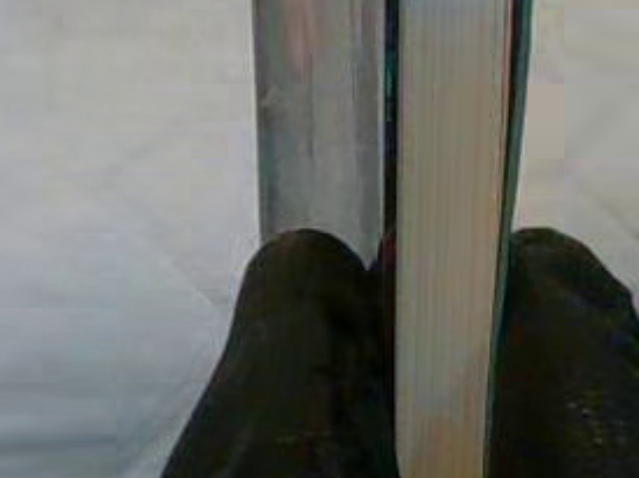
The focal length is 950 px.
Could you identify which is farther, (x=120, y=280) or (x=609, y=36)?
(x=609, y=36)

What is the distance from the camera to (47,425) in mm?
355

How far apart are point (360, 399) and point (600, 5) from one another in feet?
1.415

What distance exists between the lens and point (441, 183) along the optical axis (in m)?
0.068

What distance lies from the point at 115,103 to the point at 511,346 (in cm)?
36.6

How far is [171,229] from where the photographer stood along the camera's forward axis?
1.226 feet

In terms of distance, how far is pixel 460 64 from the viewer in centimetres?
6.6

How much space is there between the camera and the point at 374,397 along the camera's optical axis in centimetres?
7.2

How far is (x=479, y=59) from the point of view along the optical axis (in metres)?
0.066

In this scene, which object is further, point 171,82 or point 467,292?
point 171,82

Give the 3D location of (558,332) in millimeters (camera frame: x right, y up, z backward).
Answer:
(18, -7, -71)

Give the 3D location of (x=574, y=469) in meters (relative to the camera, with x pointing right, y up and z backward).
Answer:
(0.017, -0.015, -0.062)

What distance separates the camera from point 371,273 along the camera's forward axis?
0.079 metres

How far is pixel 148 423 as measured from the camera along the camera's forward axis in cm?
35.7

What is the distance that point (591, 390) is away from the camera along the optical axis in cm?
6.6

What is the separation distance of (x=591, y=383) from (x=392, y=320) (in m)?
0.015

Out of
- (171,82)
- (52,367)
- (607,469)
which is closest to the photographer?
(607,469)

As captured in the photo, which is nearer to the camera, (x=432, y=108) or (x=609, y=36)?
(x=432, y=108)

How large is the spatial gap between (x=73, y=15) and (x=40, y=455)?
221 mm

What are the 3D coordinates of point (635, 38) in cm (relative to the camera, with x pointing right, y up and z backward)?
(14.9, 9.5, -43.7)

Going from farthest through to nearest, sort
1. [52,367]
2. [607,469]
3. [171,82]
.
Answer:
[171,82], [52,367], [607,469]

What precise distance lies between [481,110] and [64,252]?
0.321 m
